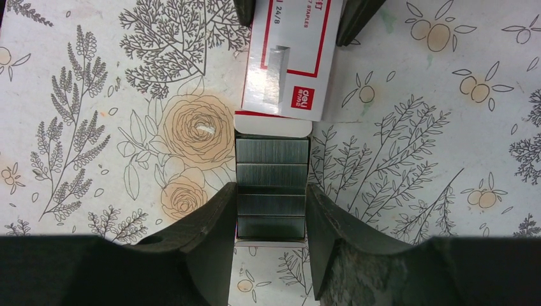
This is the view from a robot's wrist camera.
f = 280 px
quick check: the white-and-red box at (295, 23) left or right of the tool tip
Answer in a sentence.
To line up with the white-and-red box at (295, 23), the gripper must shift right.
How far away along the pointing direction is the white-and-red box at (295, 23) from the gripper fingertips (centimetres)? Answer in a sentence.
The gripper's remaining advance to be level with the white-and-red box at (295, 23) is 4.1 centimetres.
